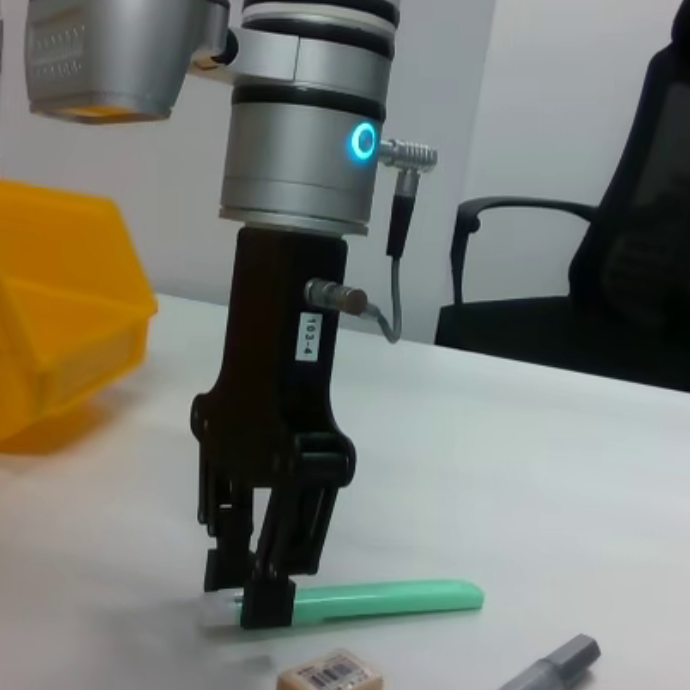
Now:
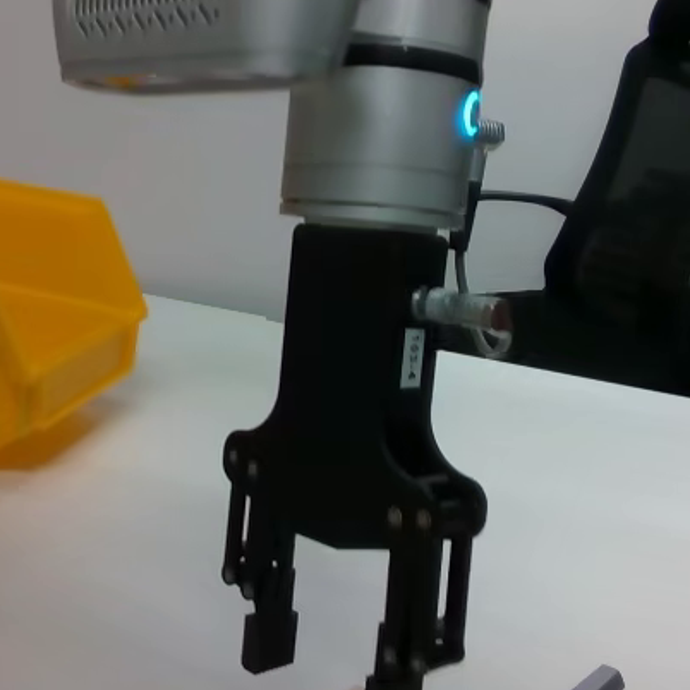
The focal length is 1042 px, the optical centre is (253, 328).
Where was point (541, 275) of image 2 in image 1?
[566, 281]
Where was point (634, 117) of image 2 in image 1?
[657, 123]
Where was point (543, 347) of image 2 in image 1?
[567, 350]
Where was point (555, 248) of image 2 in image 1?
[579, 254]
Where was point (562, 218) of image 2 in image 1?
[586, 225]
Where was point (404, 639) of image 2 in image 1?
moved
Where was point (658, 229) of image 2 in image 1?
[682, 234]
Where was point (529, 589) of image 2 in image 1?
[517, 567]
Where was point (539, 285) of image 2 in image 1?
[564, 291]
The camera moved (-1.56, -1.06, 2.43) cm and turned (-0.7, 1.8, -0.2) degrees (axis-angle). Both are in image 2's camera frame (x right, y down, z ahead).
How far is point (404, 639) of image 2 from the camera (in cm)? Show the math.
Same point in image 1: it moved, so can't triangulate
Depth by eye ≈ 27.8 cm
